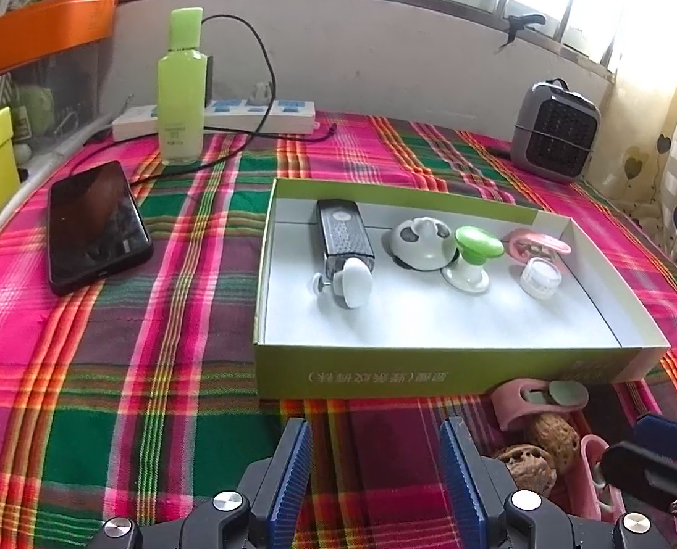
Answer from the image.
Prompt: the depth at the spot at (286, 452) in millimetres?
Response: 94 mm.

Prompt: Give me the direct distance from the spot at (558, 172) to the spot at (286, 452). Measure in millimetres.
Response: 515 mm.

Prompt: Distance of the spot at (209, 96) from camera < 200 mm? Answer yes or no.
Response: No.

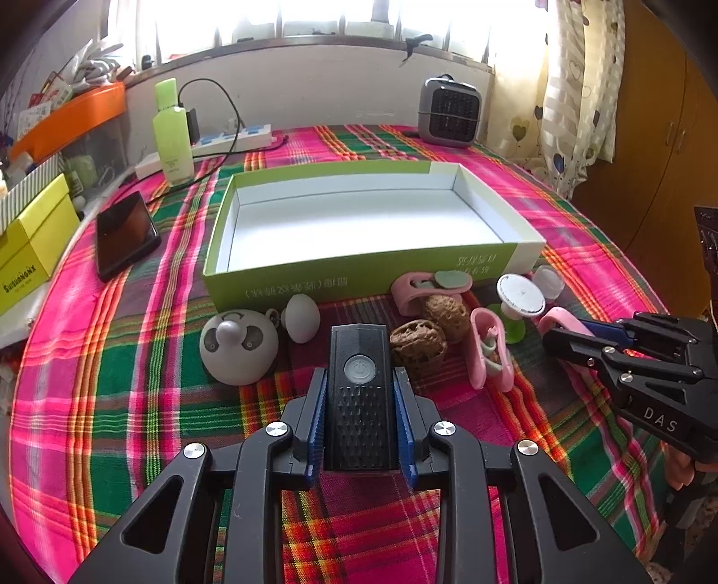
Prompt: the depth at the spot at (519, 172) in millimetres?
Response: 401 mm.

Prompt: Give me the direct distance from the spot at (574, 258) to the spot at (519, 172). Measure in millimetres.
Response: 262 mm.

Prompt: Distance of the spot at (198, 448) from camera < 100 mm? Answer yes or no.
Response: Yes.

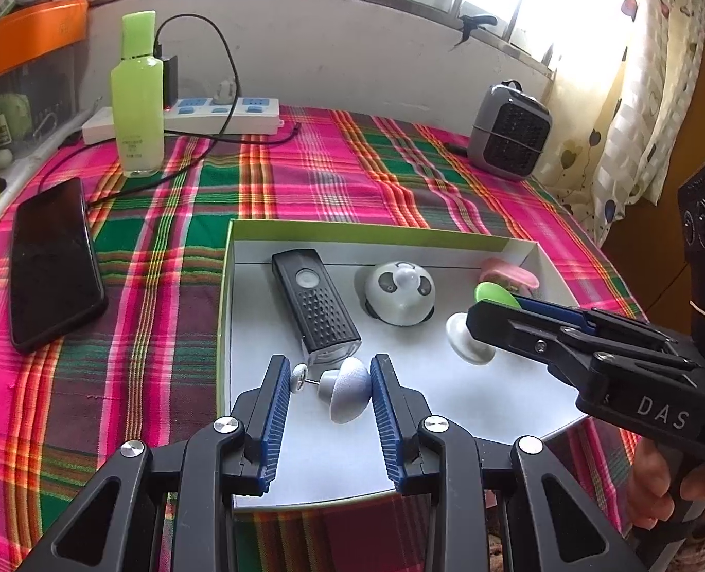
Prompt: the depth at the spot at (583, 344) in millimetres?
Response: 90 mm.

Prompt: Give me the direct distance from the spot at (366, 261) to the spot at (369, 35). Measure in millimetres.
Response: 463 mm.

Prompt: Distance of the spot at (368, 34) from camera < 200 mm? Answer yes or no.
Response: No.

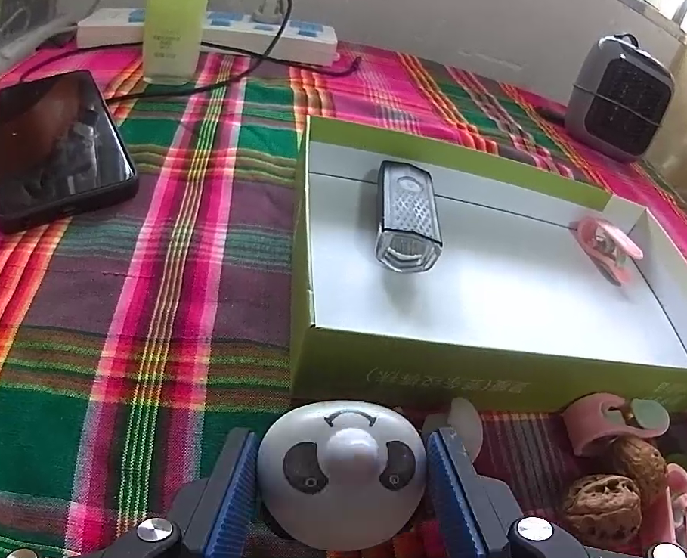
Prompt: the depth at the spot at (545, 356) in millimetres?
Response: 142 mm.

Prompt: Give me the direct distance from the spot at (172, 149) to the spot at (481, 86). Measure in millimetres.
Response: 399 mm.

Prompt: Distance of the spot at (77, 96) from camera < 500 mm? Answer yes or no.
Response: Yes.

